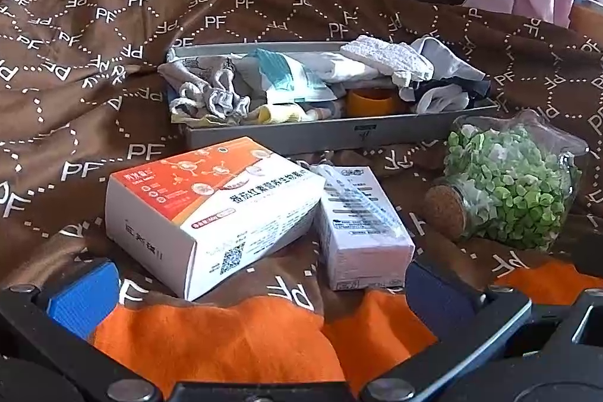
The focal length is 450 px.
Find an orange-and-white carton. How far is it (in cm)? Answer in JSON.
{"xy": [195, 217], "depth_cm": 23.3}
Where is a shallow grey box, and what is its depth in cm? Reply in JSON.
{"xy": [287, 139], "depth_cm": 40.7}
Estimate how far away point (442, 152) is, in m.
0.433
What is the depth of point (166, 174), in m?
0.268
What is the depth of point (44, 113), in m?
0.358
